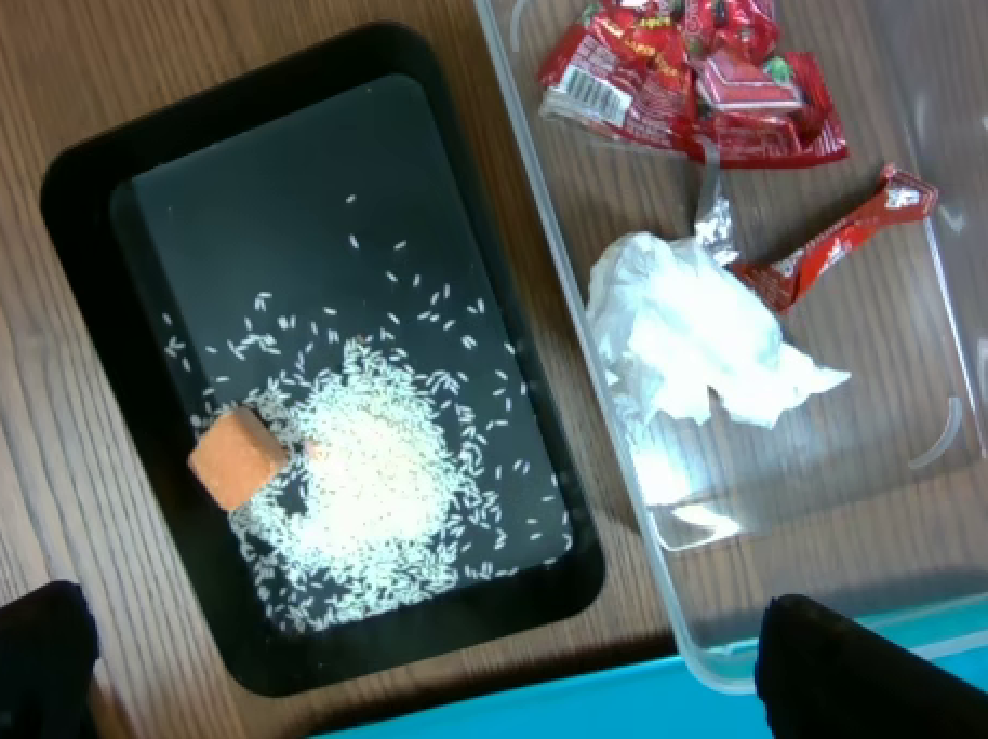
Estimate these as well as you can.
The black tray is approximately 7.4 in in width.
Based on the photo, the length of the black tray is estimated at 10.9 in.
